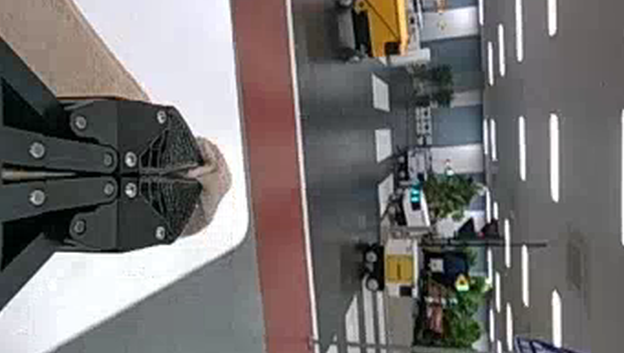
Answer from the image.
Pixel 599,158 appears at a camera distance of 400 centimeters.
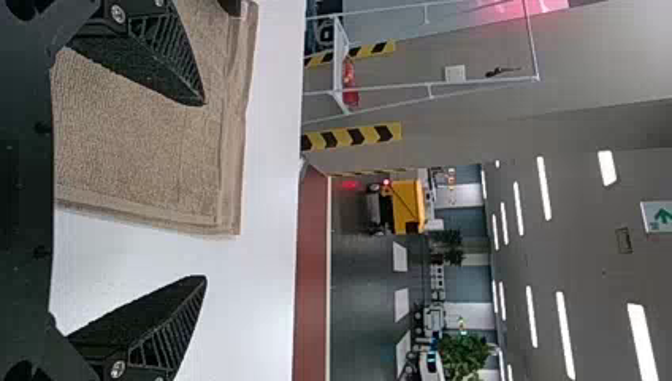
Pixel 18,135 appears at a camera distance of 10 centimeters.
